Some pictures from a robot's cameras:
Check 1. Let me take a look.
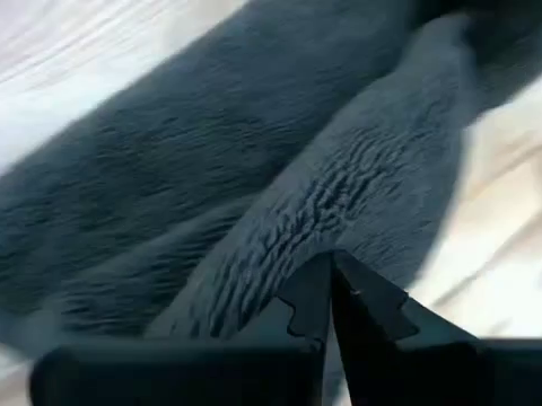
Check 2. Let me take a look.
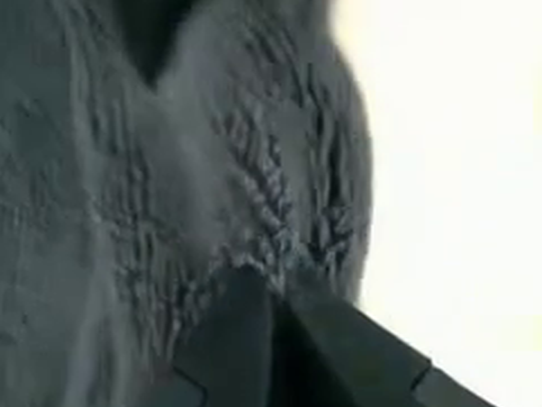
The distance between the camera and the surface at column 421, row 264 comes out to 0.234 metres.
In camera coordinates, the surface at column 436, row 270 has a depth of 0.237 metres.
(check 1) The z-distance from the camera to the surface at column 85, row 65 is 0.151 metres.
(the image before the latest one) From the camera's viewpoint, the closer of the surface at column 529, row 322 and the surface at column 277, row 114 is the surface at column 277, row 114.
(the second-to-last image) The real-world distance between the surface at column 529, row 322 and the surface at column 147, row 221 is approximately 0.280 metres.
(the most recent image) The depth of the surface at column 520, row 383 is 0.247 metres.
